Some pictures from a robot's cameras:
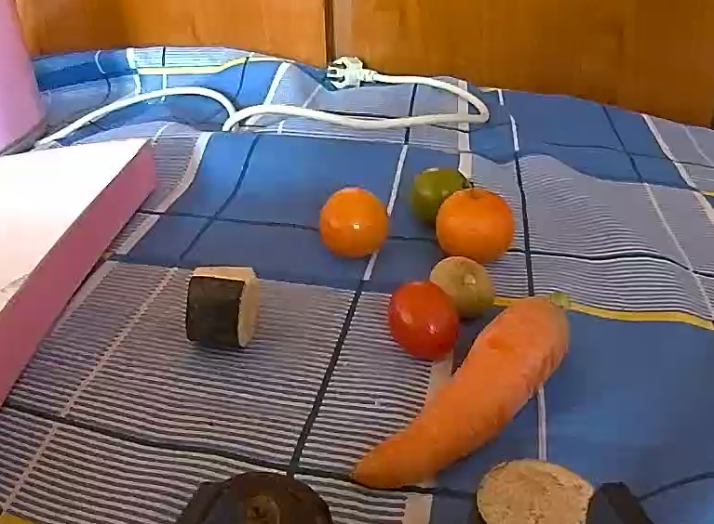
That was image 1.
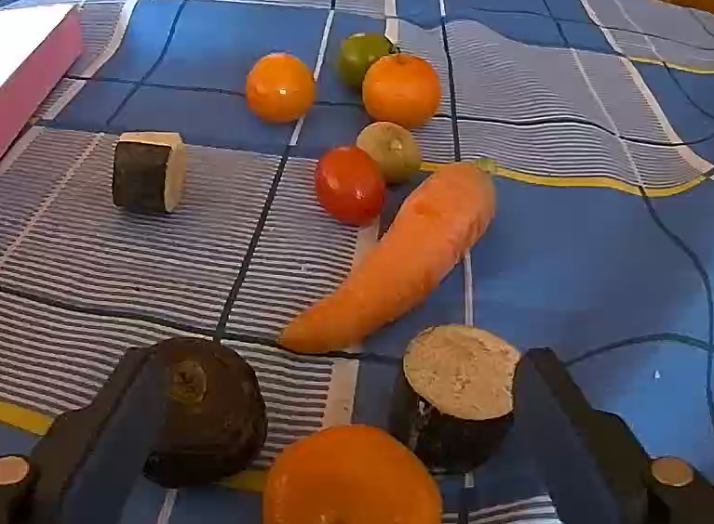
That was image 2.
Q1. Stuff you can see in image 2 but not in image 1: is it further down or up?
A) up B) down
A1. B) down

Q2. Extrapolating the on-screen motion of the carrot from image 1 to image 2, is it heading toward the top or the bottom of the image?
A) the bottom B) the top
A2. B) the top

